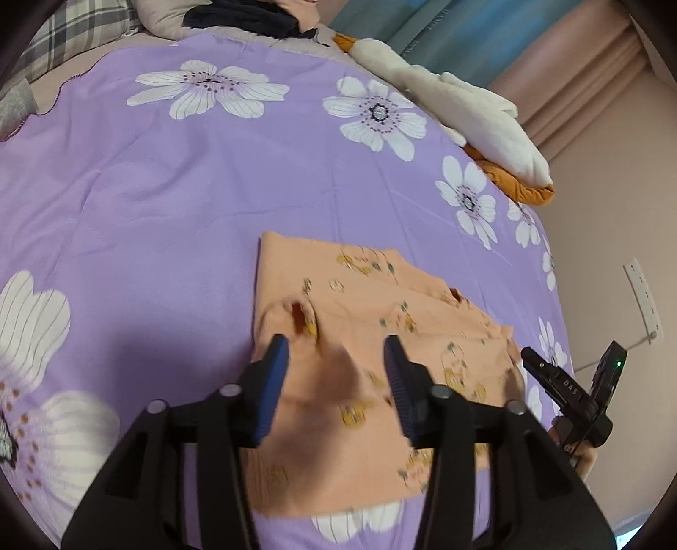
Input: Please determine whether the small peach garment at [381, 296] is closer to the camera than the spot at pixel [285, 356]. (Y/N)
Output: N
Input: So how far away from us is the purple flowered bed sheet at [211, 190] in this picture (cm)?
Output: It's about 19.7 cm away.
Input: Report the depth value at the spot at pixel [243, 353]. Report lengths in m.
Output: 0.155 m.
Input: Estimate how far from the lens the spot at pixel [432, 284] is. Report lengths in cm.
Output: It's 28.6 cm away.
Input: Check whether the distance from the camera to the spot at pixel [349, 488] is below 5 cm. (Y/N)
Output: N
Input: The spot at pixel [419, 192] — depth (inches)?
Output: Close to 16.7 in.
